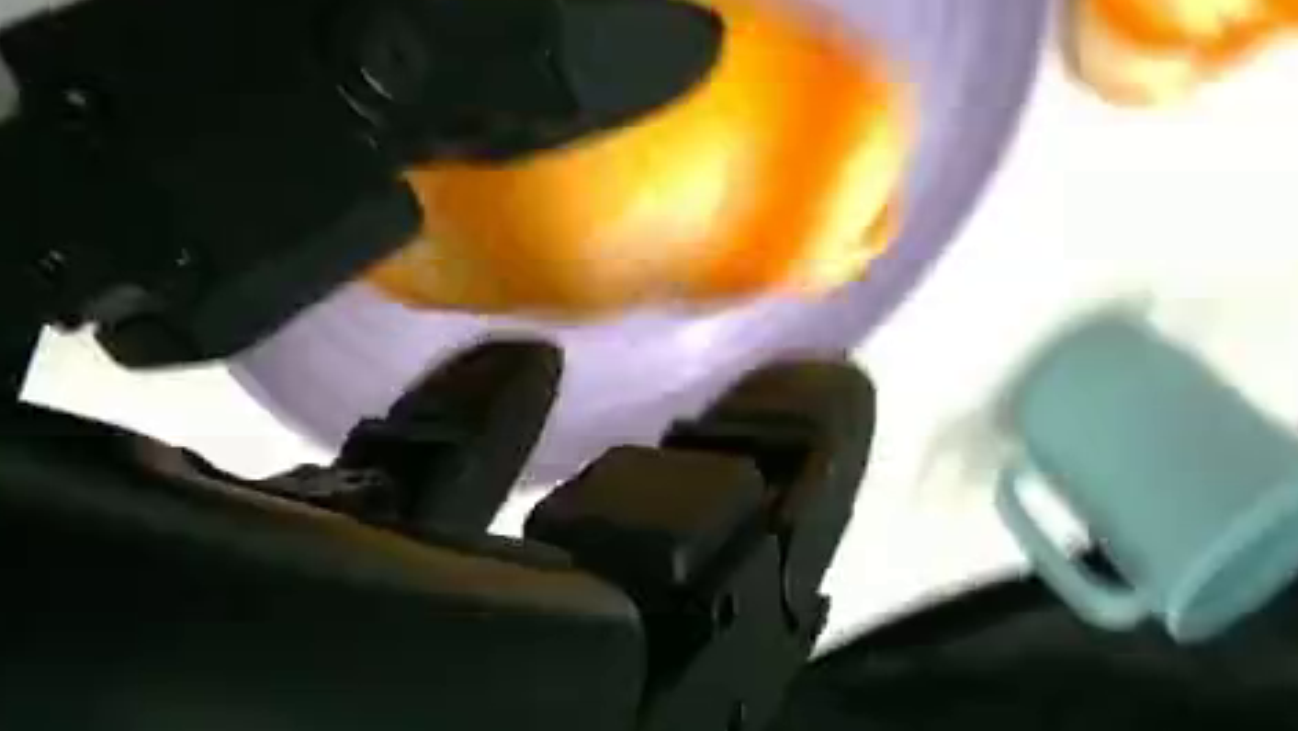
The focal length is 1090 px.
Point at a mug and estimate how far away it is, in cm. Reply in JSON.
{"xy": [1208, 506], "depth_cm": 33.7}
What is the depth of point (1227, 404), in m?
0.36
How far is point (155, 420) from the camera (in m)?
0.23
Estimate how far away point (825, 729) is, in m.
0.75
